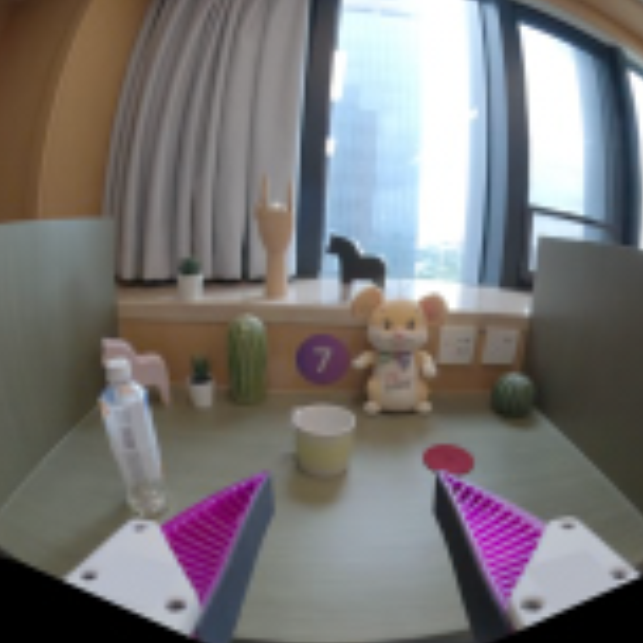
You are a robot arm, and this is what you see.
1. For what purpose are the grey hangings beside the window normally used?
Blocking light and providing privacy
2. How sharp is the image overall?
The image is rather soft and blurry, with little fine detail visible.
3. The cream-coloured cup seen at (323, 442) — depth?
I'd say 512 mm.
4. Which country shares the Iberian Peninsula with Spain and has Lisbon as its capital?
Portugal shares the Iberian Peninsula with Spain and has Lisbon as its capital.
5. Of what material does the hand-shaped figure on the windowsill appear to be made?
It appears to be made of wood.
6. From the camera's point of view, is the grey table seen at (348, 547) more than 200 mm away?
Yes
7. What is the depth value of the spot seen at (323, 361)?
I'd estimate 822 mm.
